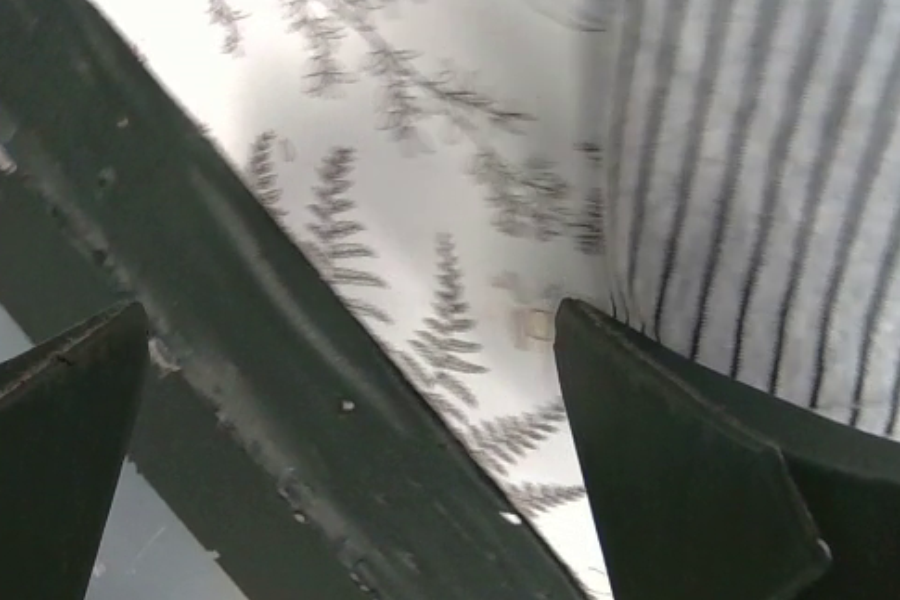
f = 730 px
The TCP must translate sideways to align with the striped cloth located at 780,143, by 67mm to the right.
